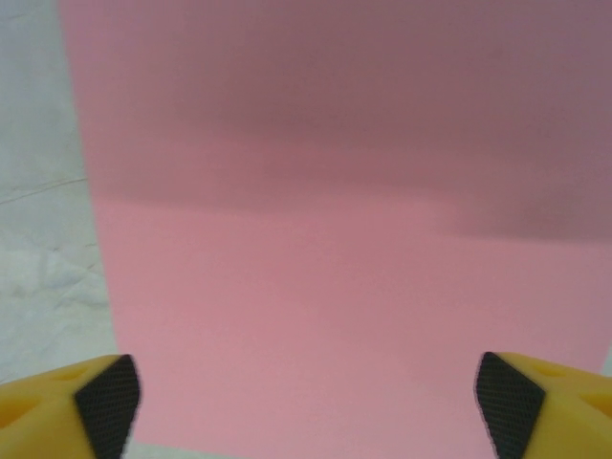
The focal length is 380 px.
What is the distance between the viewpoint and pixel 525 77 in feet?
0.346

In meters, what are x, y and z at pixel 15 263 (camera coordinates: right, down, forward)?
(-0.117, 0.013, 0.152)

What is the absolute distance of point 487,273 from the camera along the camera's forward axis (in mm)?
128

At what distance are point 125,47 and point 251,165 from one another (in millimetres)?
53

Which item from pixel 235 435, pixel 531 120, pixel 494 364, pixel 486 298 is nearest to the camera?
pixel 494 364

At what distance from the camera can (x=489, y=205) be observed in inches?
4.72

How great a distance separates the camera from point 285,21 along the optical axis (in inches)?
4.25

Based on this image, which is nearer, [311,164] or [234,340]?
[311,164]

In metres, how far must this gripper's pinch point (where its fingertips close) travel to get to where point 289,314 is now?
0.052

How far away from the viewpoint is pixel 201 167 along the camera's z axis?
127 mm

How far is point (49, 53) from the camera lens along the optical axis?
120 millimetres

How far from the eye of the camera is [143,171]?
0.428 ft

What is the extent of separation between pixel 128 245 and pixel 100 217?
0.046ft

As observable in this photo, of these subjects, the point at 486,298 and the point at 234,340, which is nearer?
the point at 486,298

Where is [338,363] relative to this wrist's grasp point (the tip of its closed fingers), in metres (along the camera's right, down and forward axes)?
(0.014, 0.018, 0.057)

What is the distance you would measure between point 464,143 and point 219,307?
105 mm

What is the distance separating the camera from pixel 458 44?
105mm

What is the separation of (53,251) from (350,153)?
12.2 centimetres

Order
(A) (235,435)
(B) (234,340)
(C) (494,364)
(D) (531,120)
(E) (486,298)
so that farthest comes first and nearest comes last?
(A) (235,435) > (B) (234,340) > (E) (486,298) > (D) (531,120) > (C) (494,364)

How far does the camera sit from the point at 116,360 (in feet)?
0.278

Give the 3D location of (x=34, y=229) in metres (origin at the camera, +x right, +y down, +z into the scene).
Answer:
(-0.104, -0.001, 0.145)

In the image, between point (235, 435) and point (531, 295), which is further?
point (235, 435)

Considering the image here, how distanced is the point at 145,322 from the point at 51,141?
0.253 ft

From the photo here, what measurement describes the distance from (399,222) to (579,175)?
0.181 ft

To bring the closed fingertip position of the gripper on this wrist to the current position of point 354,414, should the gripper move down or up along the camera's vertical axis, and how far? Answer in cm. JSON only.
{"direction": "down", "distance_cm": 4.3}

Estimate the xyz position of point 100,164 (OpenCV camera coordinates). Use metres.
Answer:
(-0.071, -0.023, 0.131)

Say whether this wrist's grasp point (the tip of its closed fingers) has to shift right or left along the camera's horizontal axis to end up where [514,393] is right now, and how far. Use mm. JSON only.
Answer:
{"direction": "right", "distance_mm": 43}
